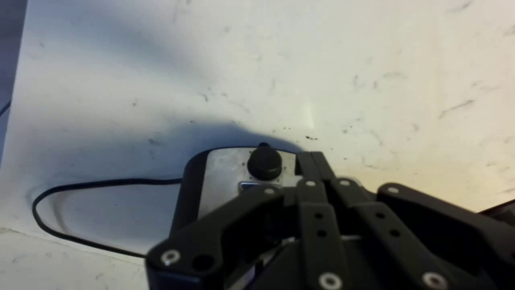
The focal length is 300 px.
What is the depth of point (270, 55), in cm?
21.7
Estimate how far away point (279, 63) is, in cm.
22.1
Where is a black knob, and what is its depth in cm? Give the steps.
Pixel: (265, 160)
Opposite edges: (247, 163), (281, 163)
Apparent span = 281 − 247 = 34 px
Real span ≈ 2.8 cm
Distance from the camera = focal length × real span / apparent span = 300 × 2.8 / 34 = 24.7 cm
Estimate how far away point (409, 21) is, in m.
0.195
